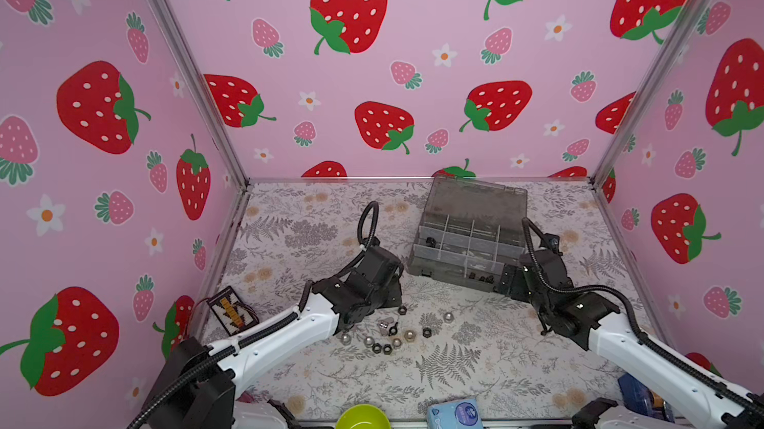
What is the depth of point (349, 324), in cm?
59.6
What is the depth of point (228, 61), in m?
0.948
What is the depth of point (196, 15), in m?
0.852
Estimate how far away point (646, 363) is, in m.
0.495
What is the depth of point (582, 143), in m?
1.167
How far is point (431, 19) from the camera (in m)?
0.882
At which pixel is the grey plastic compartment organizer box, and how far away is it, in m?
(474, 221), 1.149 m
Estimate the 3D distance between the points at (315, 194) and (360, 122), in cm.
27.3
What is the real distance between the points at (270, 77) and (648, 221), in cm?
108.9
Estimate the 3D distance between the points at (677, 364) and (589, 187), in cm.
85.2
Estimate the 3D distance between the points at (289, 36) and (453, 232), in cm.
66.9
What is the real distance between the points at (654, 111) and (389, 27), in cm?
74.3
